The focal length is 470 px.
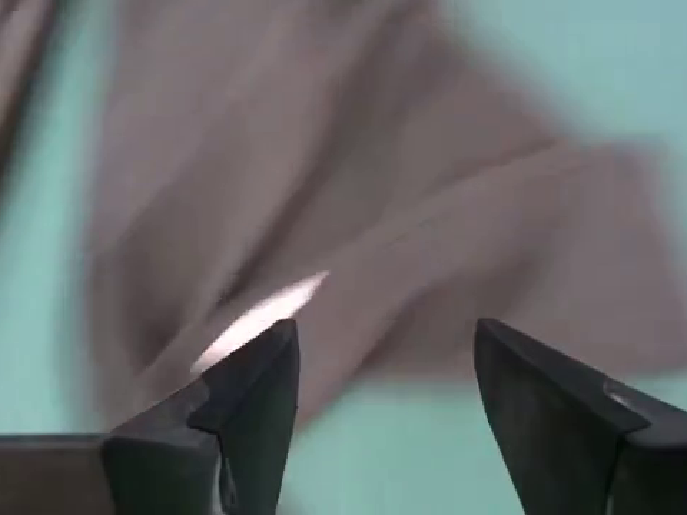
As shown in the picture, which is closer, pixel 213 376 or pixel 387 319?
pixel 213 376

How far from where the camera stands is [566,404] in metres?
0.069

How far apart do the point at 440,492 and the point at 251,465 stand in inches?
7.04

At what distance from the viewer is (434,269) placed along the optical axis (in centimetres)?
24.9

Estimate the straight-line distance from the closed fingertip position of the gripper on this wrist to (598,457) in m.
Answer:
0.054

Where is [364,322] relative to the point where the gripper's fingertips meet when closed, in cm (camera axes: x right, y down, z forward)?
(0.1, 1.5, 13.8)

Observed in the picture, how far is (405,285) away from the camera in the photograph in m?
0.250

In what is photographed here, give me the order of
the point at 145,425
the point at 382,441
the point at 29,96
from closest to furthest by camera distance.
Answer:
1. the point at 145,425
2. the point at 382,441
3. the point at 29,96

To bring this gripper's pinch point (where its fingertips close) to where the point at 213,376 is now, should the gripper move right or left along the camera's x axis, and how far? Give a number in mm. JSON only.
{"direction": "left", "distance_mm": 31}

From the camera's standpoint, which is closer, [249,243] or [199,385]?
[199,385]

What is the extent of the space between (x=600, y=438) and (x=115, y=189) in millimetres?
325

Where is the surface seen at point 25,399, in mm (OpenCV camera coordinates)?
(-197, 88, 282)

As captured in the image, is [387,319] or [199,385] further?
[387,319]

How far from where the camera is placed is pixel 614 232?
0.777 feet

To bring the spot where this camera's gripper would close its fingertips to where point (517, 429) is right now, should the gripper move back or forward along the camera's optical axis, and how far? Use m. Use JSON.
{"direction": "back", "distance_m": 0.026}

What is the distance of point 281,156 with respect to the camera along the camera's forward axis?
291mm

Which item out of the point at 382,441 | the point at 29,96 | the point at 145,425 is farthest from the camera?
the point at 29,96

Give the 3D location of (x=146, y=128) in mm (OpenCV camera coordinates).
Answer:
(-138, -91, 324)

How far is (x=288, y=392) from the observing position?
0.091m

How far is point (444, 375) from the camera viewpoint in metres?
0.234

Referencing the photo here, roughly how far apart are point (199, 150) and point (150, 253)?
75 mm

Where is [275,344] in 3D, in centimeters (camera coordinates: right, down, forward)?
(-1.3, 1.7, 9.0)

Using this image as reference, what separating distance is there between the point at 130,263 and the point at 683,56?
34.6cm

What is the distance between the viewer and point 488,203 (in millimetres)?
253

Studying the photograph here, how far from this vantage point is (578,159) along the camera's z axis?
25.0 cm

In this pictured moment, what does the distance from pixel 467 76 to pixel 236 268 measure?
0.180 m
